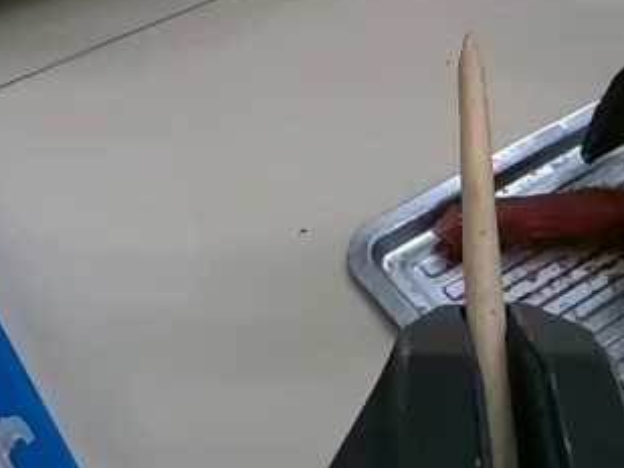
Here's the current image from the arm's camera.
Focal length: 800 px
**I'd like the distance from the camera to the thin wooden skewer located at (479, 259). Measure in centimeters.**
9.9

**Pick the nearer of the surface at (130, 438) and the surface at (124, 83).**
surface at (130, 438)

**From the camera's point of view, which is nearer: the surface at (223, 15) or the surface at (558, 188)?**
surface at (558, 188)

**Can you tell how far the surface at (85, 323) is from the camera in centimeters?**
25.7

